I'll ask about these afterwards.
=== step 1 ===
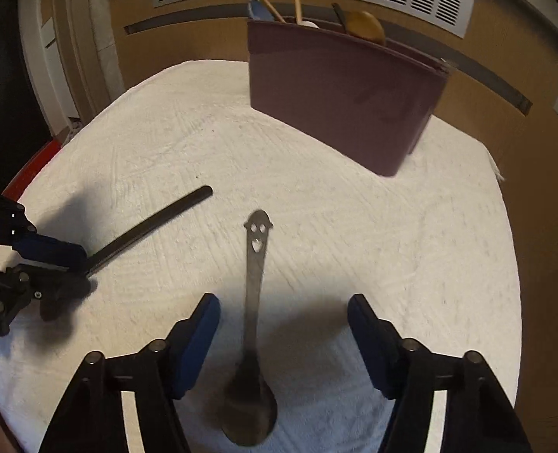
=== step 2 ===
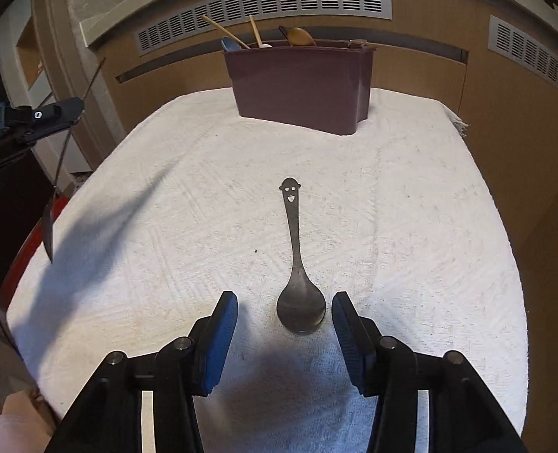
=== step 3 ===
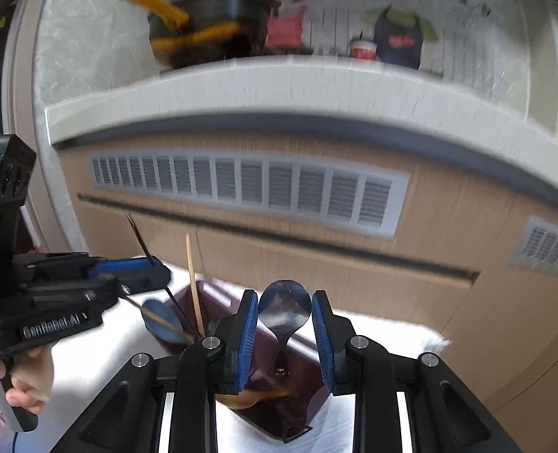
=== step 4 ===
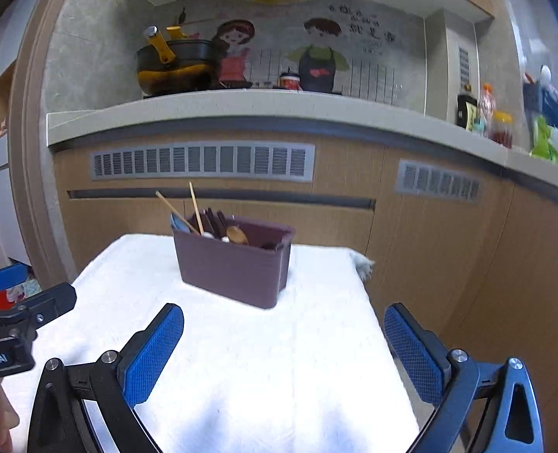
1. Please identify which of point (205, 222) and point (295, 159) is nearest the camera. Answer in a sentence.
Point (205, 222) is the nearer one.
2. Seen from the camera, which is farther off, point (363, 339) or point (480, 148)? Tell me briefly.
Point (480, 148).
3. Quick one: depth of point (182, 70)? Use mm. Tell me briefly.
553 mm.
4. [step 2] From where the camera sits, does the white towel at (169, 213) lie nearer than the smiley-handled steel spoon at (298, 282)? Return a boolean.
false
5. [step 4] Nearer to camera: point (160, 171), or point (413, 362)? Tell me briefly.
Going with point (413, 362).
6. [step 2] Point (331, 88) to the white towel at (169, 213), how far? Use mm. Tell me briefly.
Just about 204 mm.
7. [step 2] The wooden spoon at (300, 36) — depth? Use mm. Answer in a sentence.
It's about 187 mm away.
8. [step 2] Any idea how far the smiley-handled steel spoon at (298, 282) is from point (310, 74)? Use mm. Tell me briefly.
Around 211 mm, point to point.
